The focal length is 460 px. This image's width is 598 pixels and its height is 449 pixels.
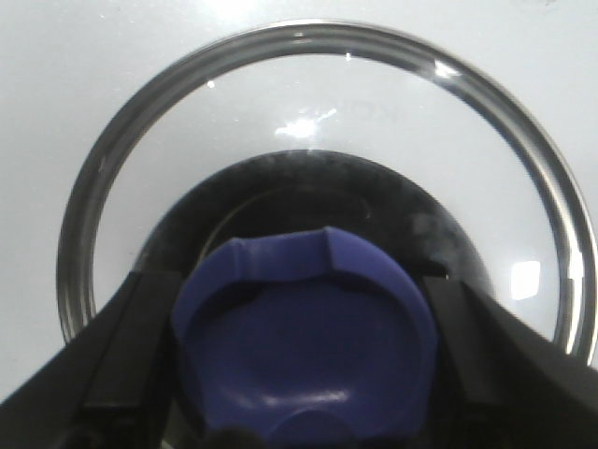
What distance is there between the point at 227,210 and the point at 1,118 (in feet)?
0.632

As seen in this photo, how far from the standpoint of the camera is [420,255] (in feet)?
0.645

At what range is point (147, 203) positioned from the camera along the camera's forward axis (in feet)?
0.916

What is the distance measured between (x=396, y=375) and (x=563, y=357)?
29 mm

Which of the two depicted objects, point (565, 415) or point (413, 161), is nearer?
point (565, 415)

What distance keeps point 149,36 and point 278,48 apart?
0.303 ft

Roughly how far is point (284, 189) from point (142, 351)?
5.07 inches

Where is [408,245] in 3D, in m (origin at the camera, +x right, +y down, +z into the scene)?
(0.047, 0.018, 0.197)

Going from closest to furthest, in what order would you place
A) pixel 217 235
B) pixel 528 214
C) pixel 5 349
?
pixel 217 235 → pixel 528 214 → pixel 5 349

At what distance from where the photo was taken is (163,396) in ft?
0.283

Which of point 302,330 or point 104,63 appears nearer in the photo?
point 302,330

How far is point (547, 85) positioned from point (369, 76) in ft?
0.381

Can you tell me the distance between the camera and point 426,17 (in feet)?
0.969

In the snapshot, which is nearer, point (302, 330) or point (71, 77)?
point (302, 330)

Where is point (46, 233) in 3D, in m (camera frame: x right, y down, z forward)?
(-0.165, 0.019, 0.301)

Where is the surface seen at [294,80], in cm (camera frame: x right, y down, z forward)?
(-0.3, -7.4, 27.7)

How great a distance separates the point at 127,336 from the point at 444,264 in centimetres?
14.5

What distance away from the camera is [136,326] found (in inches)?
3.48

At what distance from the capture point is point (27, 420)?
0.068m

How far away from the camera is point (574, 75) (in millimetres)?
293

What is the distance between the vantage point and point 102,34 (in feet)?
0.987

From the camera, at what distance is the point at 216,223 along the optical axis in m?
0.215

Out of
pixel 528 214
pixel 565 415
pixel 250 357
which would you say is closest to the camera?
pixel 565 415
